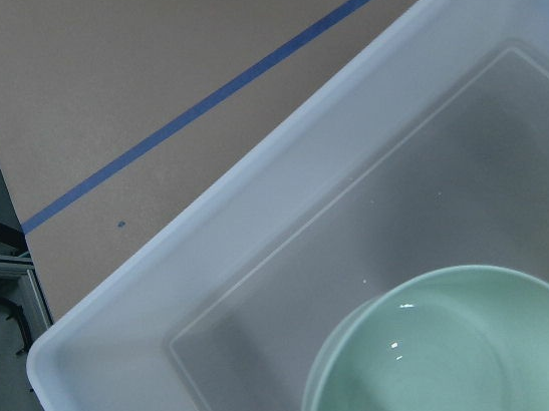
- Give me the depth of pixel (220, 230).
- around 25.0 cm
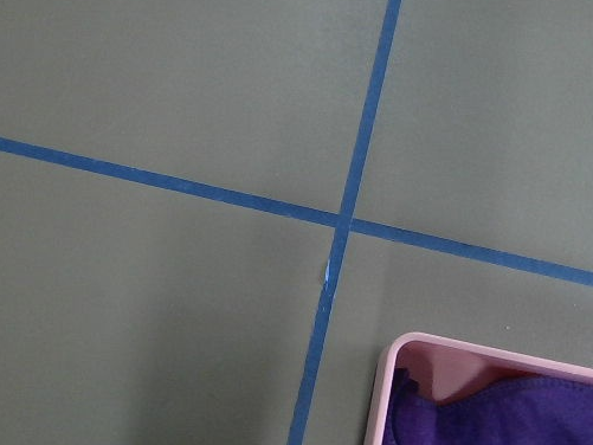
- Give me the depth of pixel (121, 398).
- around 38.1 cm
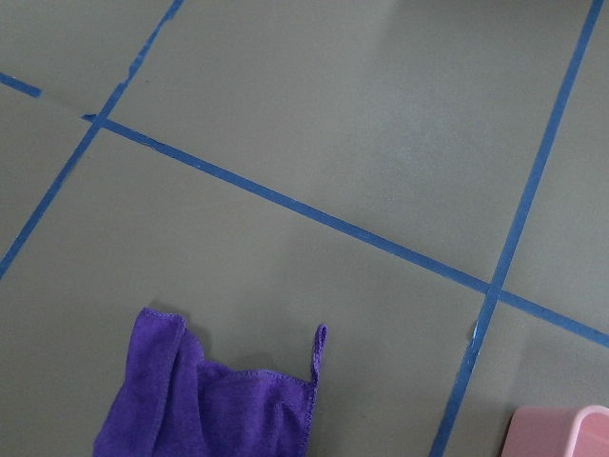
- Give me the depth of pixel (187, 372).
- around 34.4 cm
